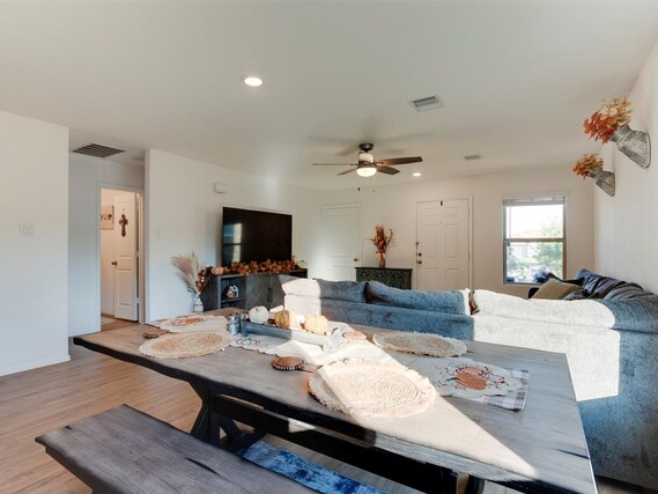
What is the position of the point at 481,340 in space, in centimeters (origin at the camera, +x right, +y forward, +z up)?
(91, 211, -56)

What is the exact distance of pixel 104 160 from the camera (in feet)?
15.4

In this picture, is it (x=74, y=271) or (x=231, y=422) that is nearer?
(x=231, y=422)

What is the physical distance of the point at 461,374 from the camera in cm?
120

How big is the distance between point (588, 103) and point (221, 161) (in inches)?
165

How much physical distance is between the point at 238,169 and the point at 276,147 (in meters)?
1.42

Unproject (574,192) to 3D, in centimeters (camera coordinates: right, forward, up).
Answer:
(357, 520, 79)

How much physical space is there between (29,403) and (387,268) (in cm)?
522

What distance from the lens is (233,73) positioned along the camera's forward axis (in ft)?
7.96

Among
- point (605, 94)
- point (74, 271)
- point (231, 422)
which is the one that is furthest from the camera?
point (74, 271)

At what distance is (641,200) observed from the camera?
2.50 m

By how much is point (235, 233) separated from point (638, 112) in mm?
4476

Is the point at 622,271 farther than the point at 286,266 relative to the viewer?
No

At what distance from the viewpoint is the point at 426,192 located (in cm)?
634

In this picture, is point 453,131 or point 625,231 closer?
point 625,231

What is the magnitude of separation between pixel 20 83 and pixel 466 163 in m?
5.02

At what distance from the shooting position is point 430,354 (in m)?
1.39

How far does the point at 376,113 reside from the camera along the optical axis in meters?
3.18

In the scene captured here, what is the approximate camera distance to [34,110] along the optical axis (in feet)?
9.91

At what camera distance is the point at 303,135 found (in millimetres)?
3771

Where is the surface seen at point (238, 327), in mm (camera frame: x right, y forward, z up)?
(-453, 1710, -404)

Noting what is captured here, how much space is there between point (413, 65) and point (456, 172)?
3.68m

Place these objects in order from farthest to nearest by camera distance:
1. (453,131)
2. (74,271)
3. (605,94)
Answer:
(74,271)
(453,131)
(605,94)
